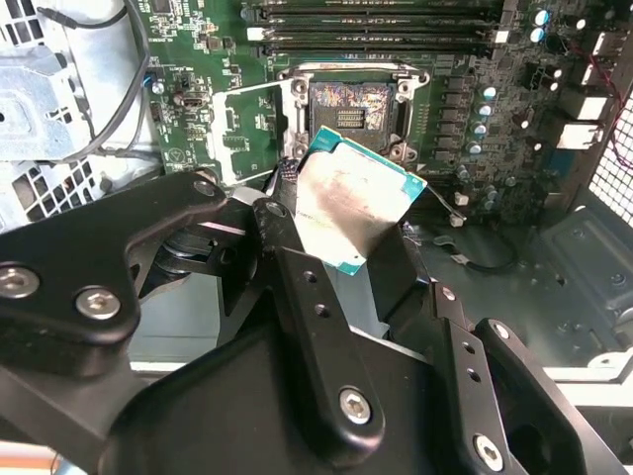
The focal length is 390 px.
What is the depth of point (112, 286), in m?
0.065
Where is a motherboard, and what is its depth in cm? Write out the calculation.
Position in the image: (469, 91)
Edges: (151, 111), (602, 111)
Size in the image = 602 - 151 = 451 px
Real size ≈ 30.0 cm
Depth = focal length · real size / size in the image = 390 · 30.0 / 451 = 25.9 cm
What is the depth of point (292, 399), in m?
0.066
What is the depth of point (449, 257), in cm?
30.4
